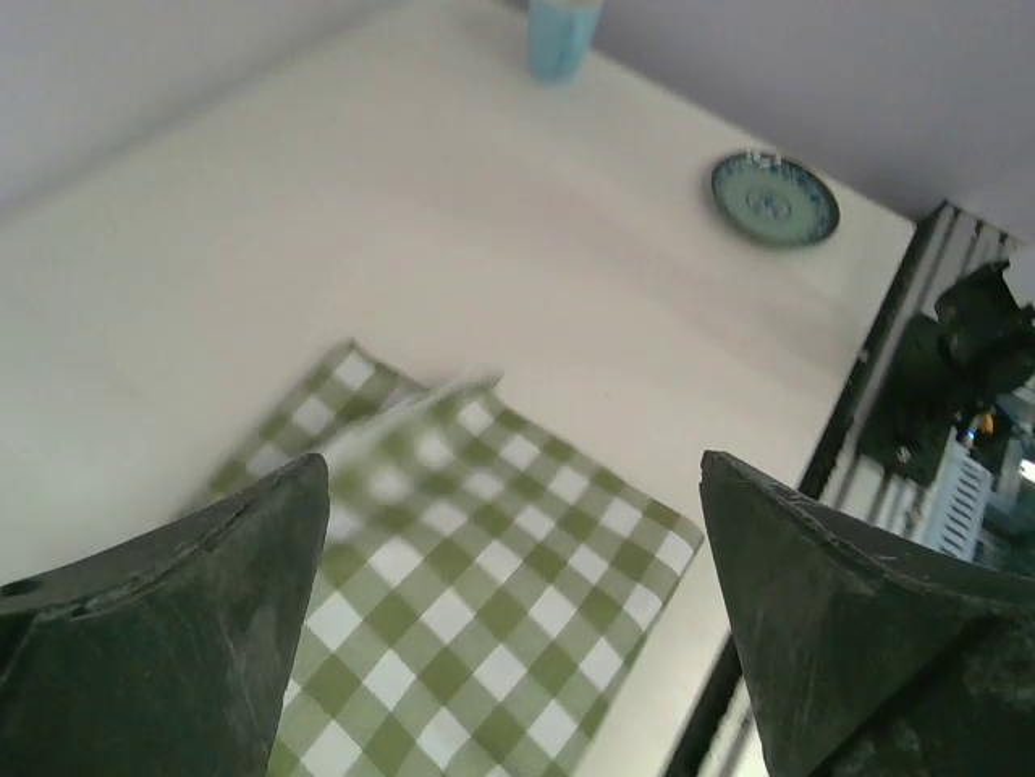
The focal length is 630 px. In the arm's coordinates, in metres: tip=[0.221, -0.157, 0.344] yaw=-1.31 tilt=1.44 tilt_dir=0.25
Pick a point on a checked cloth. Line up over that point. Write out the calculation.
Checked cloth: at (494, 583)
Where the gripper would land: (466, 671)
Error right in the image ≈ 0.018 m
Error up in the image ≈ 0.060 m
Image right, in the arm's axes = (cos(yaw), sin(yaw)) = (cos(-1.31), sin(-1.31)) = (0.258, -0.966)
Image up, in the arm's axes = (-sin(yaw), cos(yaw)) = (0.966, 0.258)
Move = error right * image right + error up * image up = 0.018 * (0.258, -0.966) + 0.060 * (0.966, 0.258) = (0.063, -0.002) m
New position = tip + move = (0.221, -0.157) + (0.063, -0.002) = (0.284, -0.159) m
Length of the move = sqrt(0.063^2 + (-0.002)^2) = 0.063 m
Lined up to begin with (within 0.02 m)? 0.063 >= 0.02, so no
